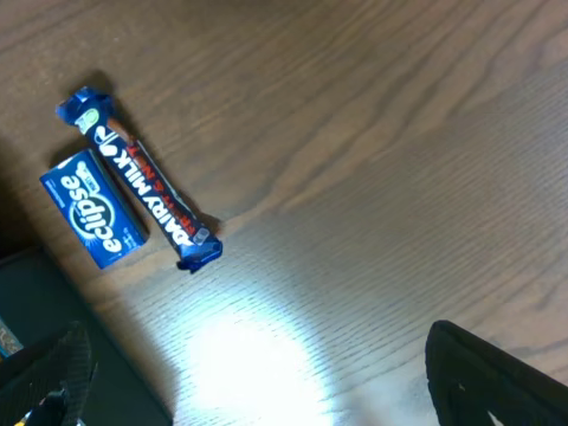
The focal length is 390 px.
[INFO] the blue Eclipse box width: 4.1 cm
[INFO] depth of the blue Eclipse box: 26.7 cm
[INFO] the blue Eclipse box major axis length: 7.5 cm
